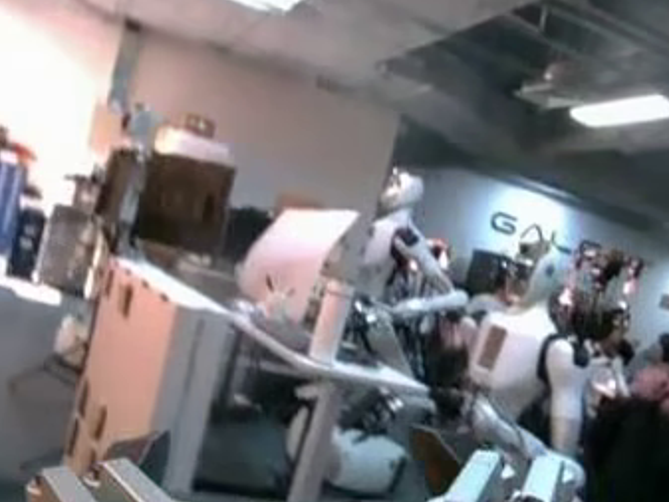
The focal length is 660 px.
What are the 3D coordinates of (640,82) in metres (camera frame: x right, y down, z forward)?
(2.763, -1.525, 6.331)

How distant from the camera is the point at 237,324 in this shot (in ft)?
6.027

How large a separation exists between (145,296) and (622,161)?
695.7cm

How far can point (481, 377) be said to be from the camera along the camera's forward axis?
85.31 inches

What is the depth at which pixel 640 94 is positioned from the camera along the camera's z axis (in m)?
6.300

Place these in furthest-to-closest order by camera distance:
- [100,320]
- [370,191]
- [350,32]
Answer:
[370,191], [350,32], [100,320]

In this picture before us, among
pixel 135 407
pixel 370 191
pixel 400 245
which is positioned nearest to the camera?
pixel 135 407

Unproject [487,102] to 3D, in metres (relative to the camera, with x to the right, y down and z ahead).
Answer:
(1.684, -1.653, 7.613)

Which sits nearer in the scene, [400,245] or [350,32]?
[400,245]

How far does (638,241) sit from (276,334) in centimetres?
668.9

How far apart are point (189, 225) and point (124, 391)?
0.917 metres

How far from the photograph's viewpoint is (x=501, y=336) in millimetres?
2190

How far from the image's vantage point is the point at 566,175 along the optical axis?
739.8cm

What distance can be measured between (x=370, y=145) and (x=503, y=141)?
1.904 meters

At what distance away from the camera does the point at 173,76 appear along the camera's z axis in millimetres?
7879

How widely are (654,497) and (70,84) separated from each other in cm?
699.1

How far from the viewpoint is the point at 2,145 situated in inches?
284.15

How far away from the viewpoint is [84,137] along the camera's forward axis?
7523 mm

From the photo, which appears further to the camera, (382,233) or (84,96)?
(84,96)

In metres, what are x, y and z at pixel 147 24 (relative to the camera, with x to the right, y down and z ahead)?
(-2.230, -2.683, 7.704)

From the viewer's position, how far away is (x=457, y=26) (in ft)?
19.547

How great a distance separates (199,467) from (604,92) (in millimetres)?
5421
